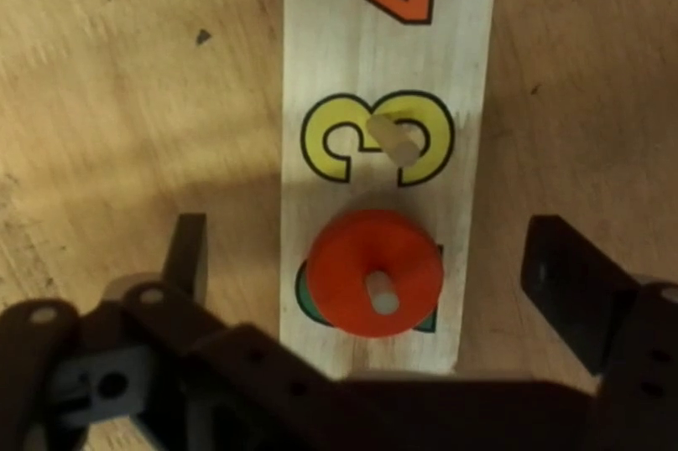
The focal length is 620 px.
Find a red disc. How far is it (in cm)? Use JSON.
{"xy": [371, 242], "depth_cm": 16.6}
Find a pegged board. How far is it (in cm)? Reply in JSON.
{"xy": [386, 41], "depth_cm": 16.9}
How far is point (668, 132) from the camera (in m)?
0.176
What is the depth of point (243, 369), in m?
0.088
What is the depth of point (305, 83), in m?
0.173
